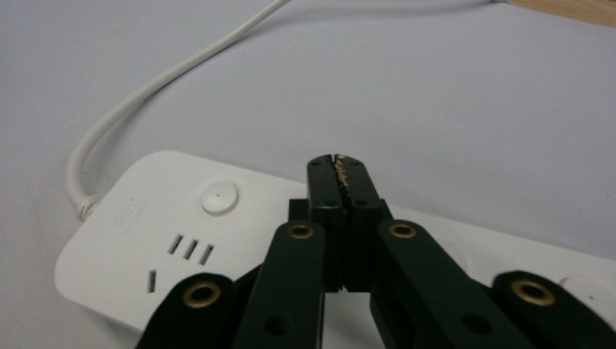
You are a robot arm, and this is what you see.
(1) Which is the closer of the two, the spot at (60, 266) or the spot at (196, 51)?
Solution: The spot at (60, 266).
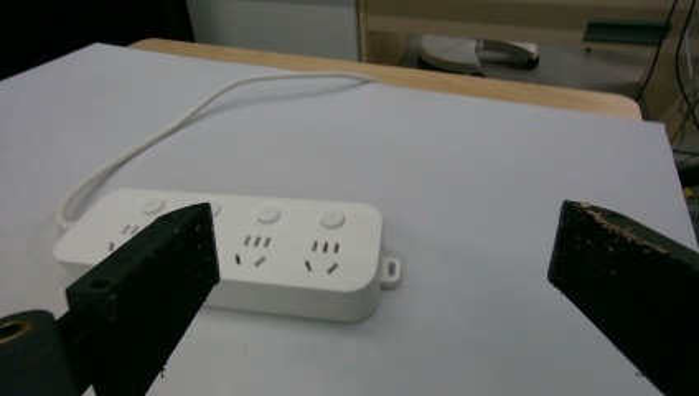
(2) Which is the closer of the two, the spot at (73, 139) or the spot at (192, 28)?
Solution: The spot at (73, 139).
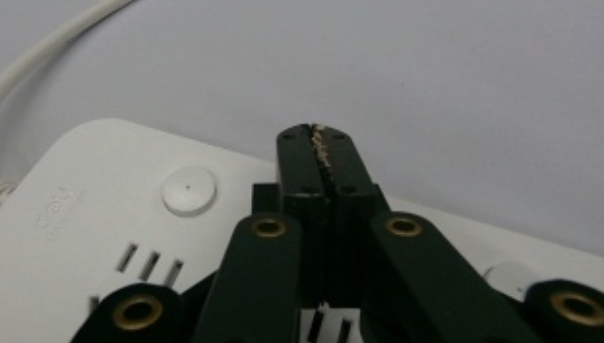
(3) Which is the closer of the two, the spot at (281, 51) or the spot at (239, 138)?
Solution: The spot at (239, 138).
